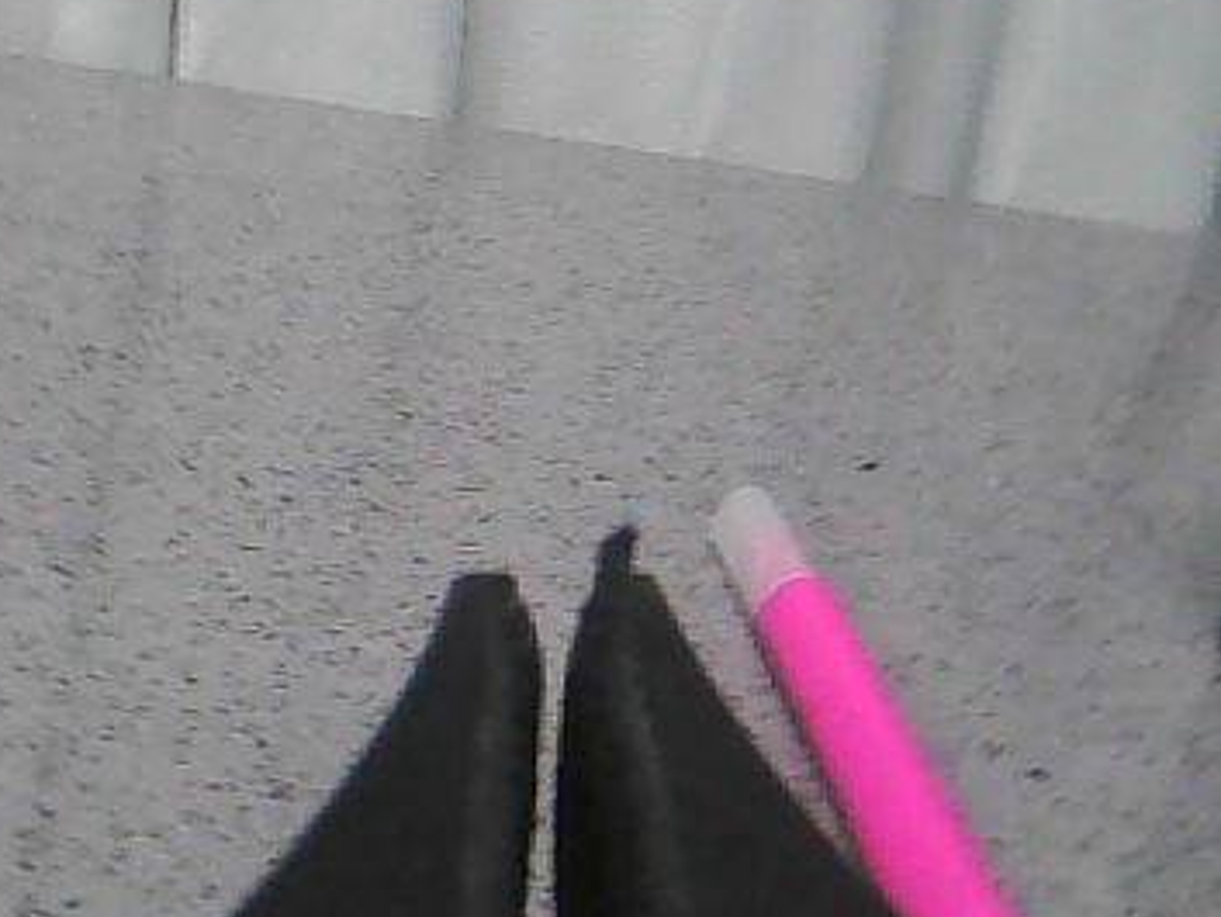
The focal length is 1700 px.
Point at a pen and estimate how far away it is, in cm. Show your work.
Pixel: (914, 842)
Endpoints: (827, 782), (910, 738)
Size in the image = √((910 - 827)² + (782 - 738)²) = 94 px
True size ≈ 1.5 cm
Distance from the camera = focal length · true size / size in the image = 1700 · 1.5 / 94 = 27.1 cm
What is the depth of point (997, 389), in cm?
47.1
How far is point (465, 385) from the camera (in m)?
0.418
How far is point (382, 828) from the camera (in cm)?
8.1
